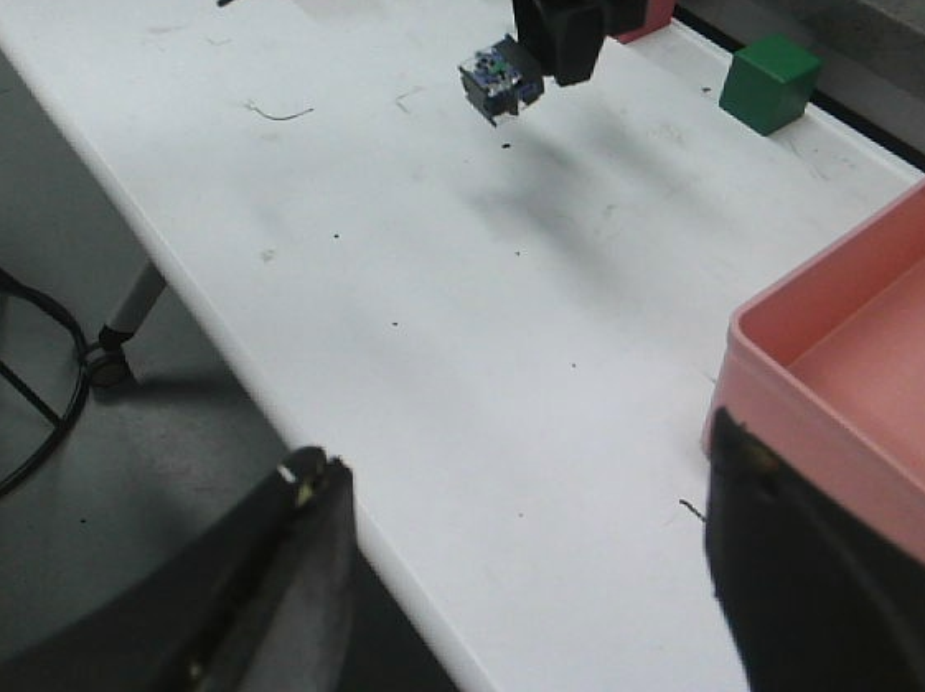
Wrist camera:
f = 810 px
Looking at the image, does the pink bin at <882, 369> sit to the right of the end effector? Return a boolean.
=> true
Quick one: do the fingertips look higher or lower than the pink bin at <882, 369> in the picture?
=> lower
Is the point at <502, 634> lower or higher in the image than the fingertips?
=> lower
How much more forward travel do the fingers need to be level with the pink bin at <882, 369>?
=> 334 mm
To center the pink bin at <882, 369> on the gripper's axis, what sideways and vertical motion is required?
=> right: 214 mm, then down: 148 mm
